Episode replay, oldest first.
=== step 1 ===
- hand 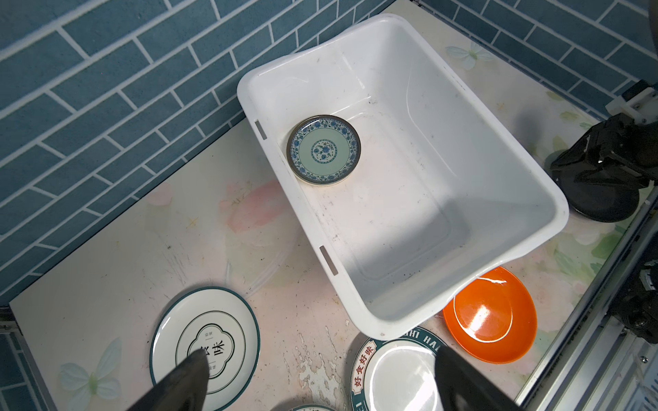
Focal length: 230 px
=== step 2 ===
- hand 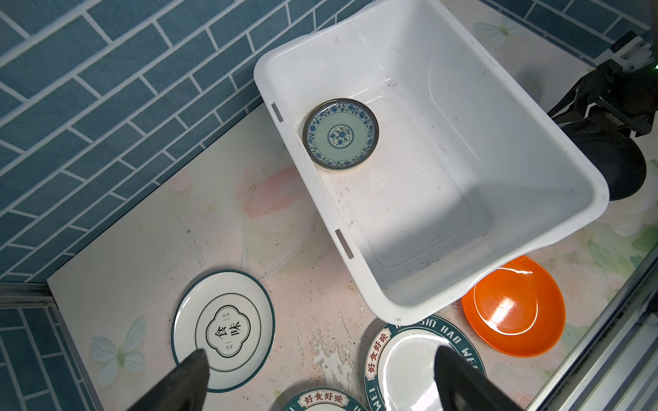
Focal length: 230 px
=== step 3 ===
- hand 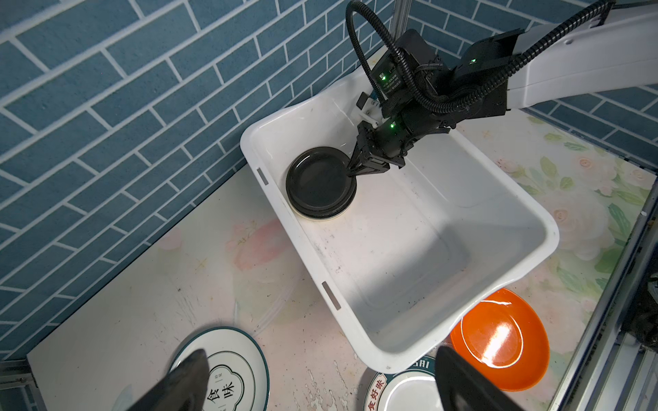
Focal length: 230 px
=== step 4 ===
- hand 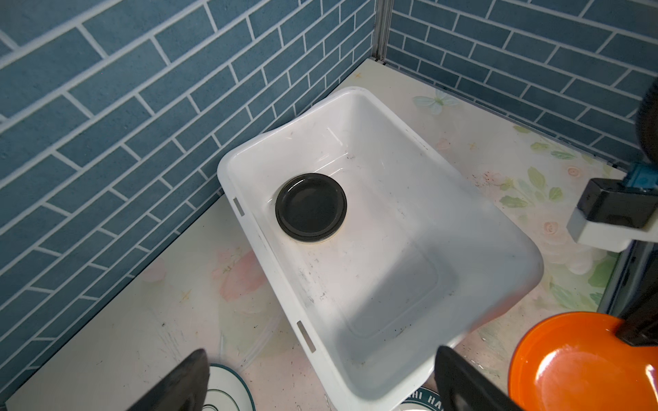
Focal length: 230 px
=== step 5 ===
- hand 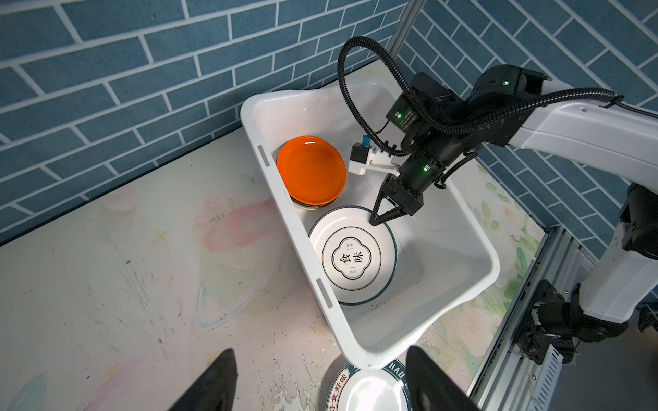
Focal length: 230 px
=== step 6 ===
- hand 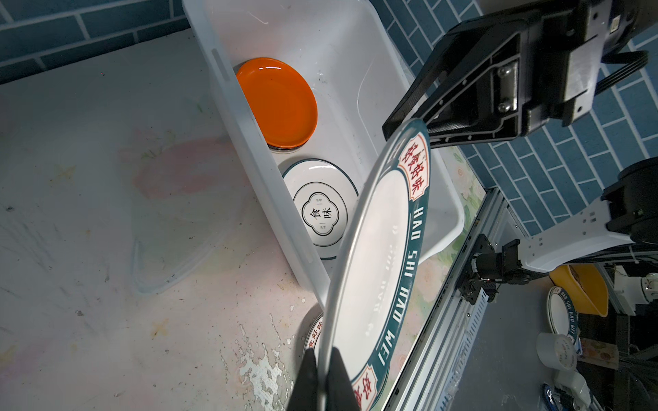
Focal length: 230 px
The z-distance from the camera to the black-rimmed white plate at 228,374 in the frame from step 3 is forty centimetres.
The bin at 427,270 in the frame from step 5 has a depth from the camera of fifty centimetres.
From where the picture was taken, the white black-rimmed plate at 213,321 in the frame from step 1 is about forty centimetres away.
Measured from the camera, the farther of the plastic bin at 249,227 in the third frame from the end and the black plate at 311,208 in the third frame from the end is the black plate.
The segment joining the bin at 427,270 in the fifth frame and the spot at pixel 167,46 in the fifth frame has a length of fifty-eight centimetres.
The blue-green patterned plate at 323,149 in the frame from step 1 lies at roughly forty-seven centimetres from the camera.
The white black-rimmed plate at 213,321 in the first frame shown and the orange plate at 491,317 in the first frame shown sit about forty-eight centimetres from each other.
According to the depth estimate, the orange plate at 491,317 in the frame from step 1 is thirty-nine centimetres from the camera.
